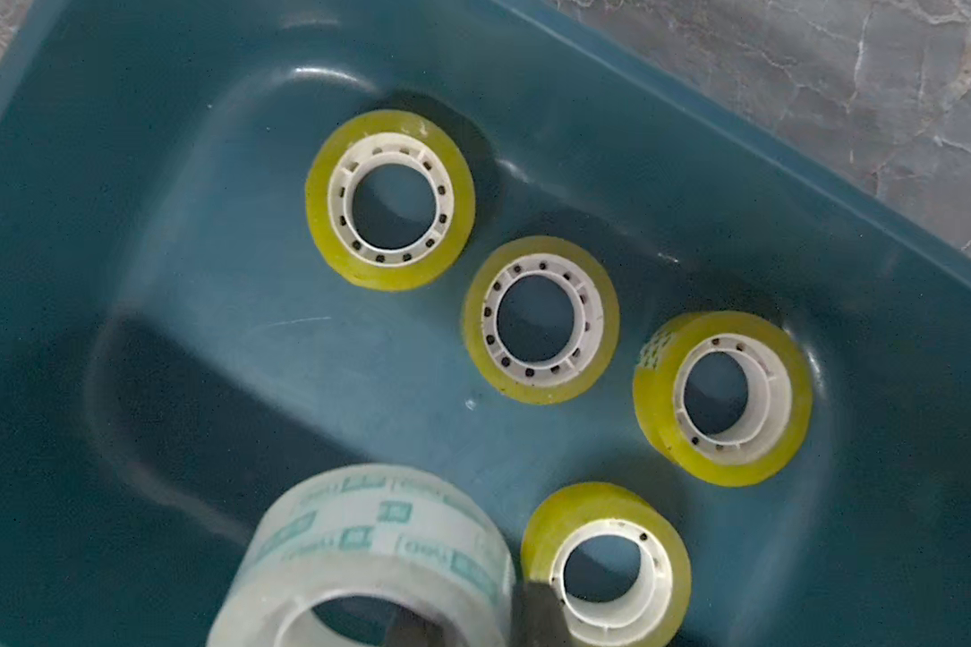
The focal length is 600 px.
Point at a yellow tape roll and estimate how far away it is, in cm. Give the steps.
Position in the image: (387, 137)
Endpoints: (305, 200), (475, 200)
Size in the image = 475 − 305 = 170 px
True size ≈ 4.8 cm
Distance from the camera = focal length × true size ÷ size in the image = 600 × 4.8 ÷ 170 = 16.9 cm
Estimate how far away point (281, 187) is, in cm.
18.3
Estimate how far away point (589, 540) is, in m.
0.19
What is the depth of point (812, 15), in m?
0.20
